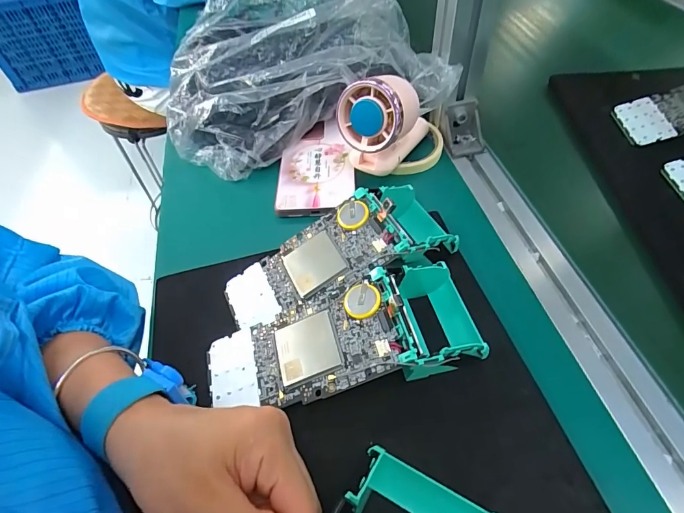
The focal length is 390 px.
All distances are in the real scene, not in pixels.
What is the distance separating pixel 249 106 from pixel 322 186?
0.11 meters

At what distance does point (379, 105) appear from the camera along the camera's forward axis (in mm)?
323

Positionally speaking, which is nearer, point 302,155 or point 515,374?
point 515,374

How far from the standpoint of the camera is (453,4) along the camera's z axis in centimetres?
34.9

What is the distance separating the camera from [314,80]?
0.37 meters

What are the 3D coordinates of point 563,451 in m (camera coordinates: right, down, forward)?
(0.126, 0.111, 0.225)

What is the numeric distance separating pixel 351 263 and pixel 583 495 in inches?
7.43

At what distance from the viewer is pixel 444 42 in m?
0.37

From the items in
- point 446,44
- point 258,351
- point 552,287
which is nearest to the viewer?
point 258,351

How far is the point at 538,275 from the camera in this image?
323mm

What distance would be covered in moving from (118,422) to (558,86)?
0.56m

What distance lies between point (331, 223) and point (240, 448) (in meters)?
0.17

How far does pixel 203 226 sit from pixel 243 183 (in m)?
0.08

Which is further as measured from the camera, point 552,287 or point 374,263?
point 552,287

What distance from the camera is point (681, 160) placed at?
369mm

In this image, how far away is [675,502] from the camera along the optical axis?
227 millimetres

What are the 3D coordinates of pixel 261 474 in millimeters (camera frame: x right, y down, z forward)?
(-37, 99, 179)

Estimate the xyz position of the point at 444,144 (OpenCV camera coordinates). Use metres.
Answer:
(0.107, -0.118, 0.410)

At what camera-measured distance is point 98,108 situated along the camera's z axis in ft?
3.29

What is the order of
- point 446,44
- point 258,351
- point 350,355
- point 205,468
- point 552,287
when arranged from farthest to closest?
point 446,44, point 552,287, point 258,351, point 350,355, point 205,468

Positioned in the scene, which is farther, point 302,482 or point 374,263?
point 374,263

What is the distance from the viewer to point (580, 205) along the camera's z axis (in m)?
0.43

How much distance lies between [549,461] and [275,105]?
36.5 centimetres
